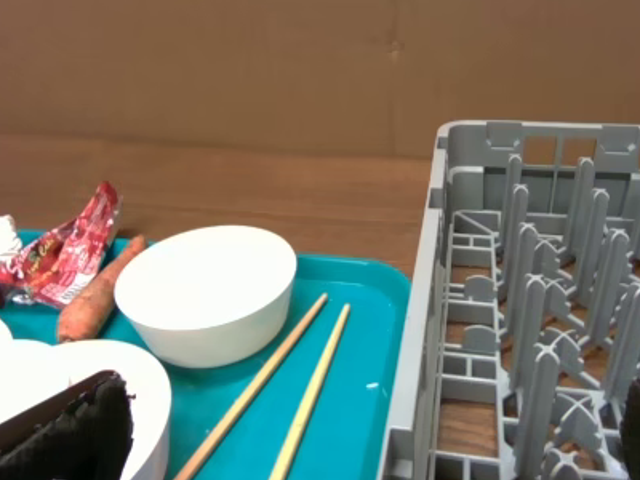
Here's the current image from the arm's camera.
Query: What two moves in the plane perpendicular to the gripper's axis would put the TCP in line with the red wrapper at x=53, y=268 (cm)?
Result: It's 26.5 cm left and 14.7 cm down.
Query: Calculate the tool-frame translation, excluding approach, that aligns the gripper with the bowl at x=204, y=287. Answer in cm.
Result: Move the gripper 12.9 cm left and 14.1 cm down.
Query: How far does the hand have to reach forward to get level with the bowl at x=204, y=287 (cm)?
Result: Around 25.5 cm to go.
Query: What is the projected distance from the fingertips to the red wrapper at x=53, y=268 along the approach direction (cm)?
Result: 29.1 cm more.
